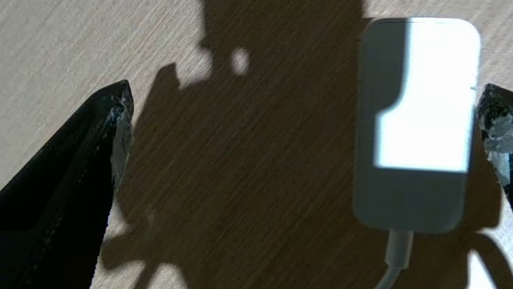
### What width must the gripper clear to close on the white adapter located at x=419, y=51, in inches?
1.1

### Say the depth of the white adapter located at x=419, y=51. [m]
0.109

